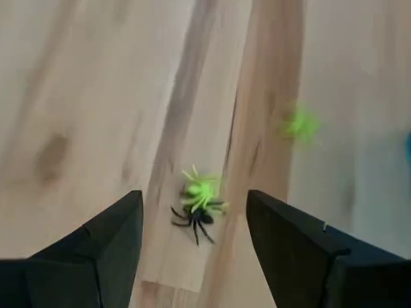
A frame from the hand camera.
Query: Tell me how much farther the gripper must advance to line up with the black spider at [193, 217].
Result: 5.0 centimetres
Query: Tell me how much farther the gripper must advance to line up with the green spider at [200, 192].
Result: 5.9 centimetres
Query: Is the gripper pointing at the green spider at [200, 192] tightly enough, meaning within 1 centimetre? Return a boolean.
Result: False
